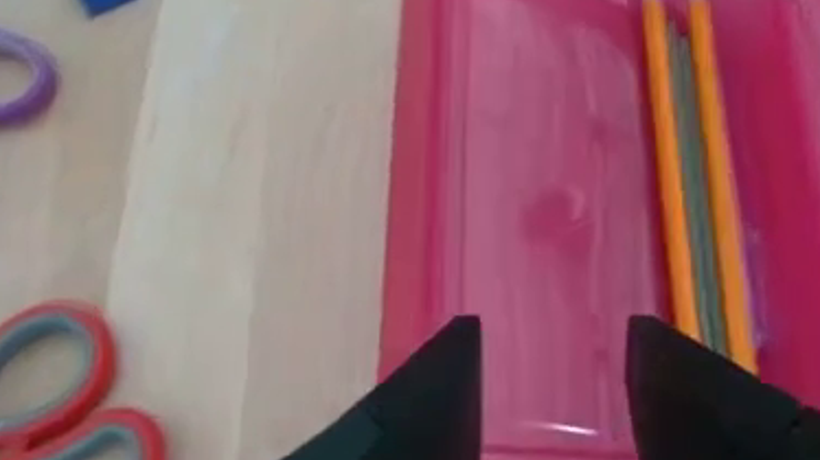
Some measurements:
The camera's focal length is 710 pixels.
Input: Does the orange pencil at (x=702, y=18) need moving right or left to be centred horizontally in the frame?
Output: left
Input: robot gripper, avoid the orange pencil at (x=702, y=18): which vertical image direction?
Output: down
